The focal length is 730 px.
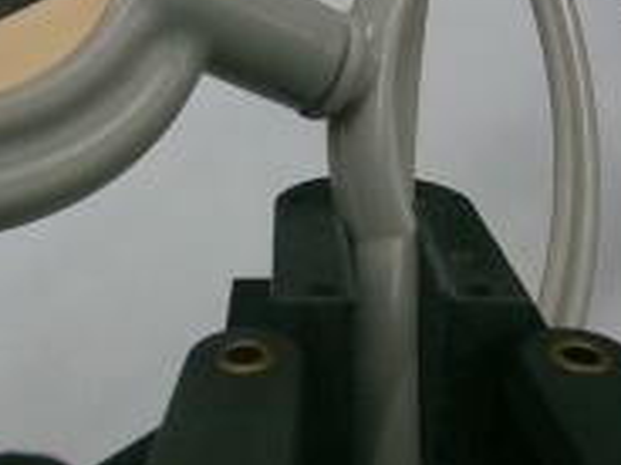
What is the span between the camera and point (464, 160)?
0.449 m

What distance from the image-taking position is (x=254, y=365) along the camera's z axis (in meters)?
0.070

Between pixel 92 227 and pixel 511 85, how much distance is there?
0.293 m

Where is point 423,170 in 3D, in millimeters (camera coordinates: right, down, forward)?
(68, -38, 441)

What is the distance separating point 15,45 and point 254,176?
217 millimetres

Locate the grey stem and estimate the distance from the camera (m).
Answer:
(386, 342), 0.085 m

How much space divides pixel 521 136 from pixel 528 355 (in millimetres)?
417

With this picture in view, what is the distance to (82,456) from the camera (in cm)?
31.8

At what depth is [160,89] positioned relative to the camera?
0.069 m

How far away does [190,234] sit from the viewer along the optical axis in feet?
1.301

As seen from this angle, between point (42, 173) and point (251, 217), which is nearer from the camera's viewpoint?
point (42, 173)

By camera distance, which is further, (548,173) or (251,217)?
(548,173)

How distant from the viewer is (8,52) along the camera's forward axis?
1.635 feet

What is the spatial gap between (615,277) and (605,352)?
0.358 metres

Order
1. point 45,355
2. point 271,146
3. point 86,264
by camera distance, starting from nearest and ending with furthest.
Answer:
1. point 45,355
2. point 86,264
3. point 271,146

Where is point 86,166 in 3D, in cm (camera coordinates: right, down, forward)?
(-2.1, -0.6, 6.7)

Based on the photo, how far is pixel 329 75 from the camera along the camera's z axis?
8.1 centimetres

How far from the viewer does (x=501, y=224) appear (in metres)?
0.420
